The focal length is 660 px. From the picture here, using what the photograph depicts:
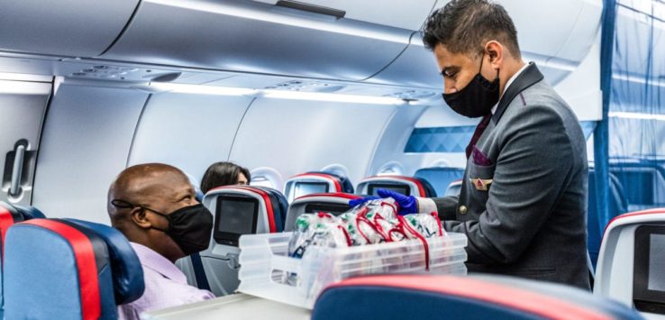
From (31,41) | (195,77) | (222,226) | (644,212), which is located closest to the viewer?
(644,212)

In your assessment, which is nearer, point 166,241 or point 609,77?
point 166,241

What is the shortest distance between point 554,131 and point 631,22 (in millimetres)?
5027

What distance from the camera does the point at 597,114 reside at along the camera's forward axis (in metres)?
6.73

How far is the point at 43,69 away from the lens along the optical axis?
4.76m

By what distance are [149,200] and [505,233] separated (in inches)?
54.3

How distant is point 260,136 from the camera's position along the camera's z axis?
7805 mm

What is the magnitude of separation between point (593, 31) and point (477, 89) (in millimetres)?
5829

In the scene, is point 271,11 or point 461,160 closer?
point 271,11

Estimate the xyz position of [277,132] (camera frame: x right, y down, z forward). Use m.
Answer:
(-0.67, -0.33, 7.99)

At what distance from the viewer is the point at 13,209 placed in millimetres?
3070

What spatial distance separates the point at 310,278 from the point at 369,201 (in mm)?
485

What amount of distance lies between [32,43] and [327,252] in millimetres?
3181

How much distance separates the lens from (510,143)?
187 cm

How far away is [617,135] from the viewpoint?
20.6ft

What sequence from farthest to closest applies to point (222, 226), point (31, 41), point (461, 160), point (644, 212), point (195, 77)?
point (461, 160)
point (195, 77)
point (222, 226)
point (31, 41)
point (644, 212)

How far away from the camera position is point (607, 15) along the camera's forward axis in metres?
6.77

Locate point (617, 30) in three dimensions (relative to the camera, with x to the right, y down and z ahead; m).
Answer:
(2.77, -1.26, 6.36)

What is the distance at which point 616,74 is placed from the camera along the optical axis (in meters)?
6.34

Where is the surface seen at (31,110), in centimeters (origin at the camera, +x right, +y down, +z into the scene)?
(-246, -41, 536)

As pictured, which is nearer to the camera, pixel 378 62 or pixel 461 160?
pixel 378 62

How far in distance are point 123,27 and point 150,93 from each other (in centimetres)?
239

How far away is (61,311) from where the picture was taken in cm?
176
